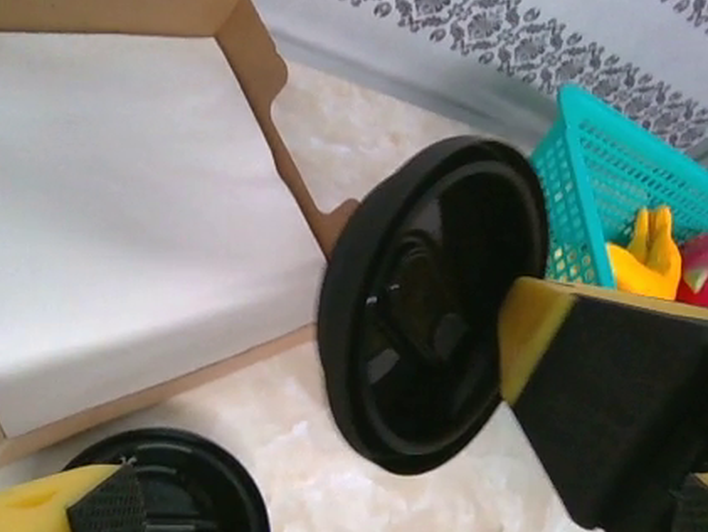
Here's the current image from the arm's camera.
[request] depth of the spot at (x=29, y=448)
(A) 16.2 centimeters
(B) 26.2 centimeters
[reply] B
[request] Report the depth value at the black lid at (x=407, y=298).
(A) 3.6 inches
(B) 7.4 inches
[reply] B
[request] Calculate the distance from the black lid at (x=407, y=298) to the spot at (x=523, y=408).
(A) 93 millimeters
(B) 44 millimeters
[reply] B
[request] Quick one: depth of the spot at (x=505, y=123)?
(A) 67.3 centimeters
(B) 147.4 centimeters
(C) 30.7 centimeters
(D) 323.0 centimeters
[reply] A
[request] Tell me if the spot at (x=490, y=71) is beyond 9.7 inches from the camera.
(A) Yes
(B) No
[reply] A
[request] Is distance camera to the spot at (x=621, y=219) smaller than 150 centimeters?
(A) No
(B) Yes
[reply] B
